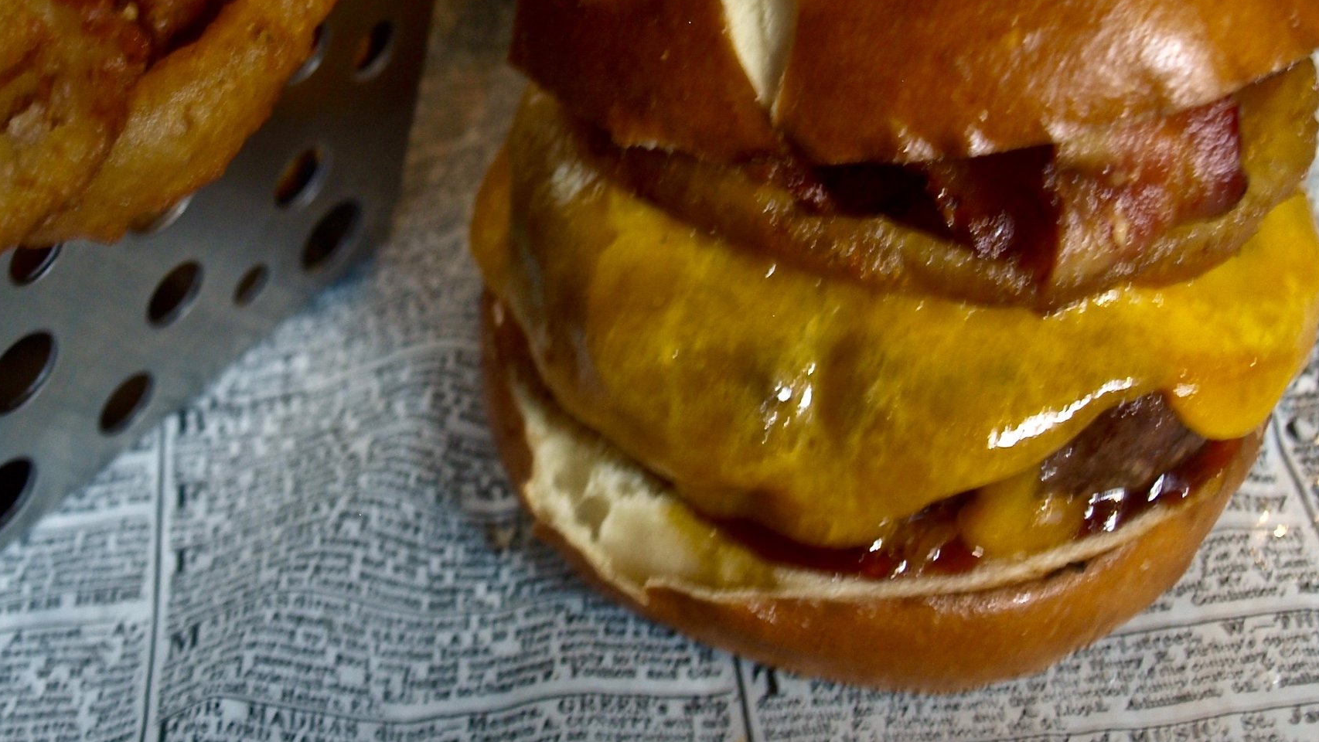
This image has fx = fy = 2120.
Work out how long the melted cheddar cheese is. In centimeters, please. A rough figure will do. 10
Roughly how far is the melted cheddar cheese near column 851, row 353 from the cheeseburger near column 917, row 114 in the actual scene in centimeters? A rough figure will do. 3
